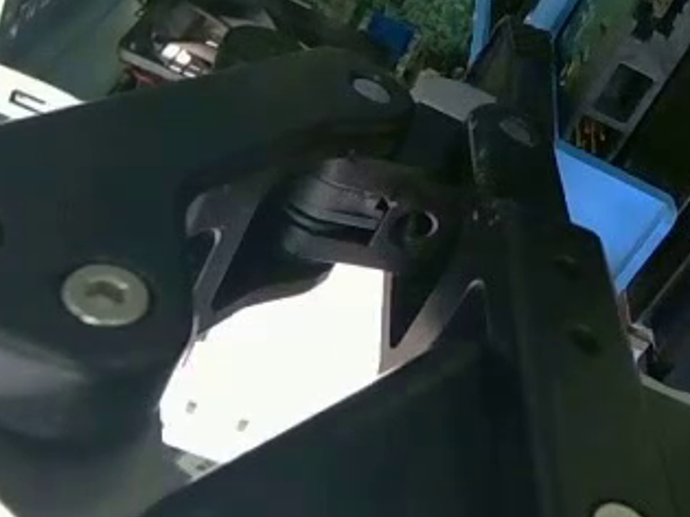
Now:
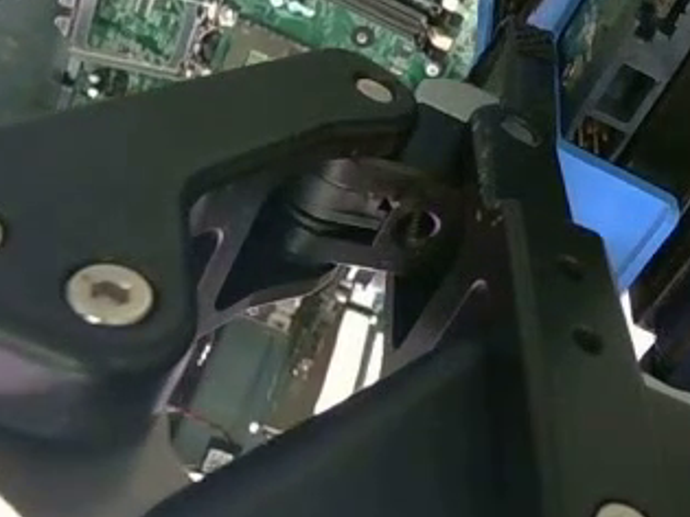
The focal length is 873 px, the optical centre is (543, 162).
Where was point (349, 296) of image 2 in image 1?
hidden
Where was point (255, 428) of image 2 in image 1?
hidden
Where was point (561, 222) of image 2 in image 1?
on the gripper
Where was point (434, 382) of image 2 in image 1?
on the gripper
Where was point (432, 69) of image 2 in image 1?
out of view
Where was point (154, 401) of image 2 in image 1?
on the gripper
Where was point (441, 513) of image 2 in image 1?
on the gripper
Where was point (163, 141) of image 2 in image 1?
on the gripper
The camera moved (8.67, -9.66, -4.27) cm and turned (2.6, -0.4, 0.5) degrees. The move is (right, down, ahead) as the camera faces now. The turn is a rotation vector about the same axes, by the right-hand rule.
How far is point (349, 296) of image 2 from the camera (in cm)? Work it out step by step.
Same point in image 1: hidden, so can't triangulate
Depth by eye: about 51.8 cm
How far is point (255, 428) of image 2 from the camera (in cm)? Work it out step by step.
Same point in image 1: hidden, so can't triangulate
Depth by eye: about 41.7 cm
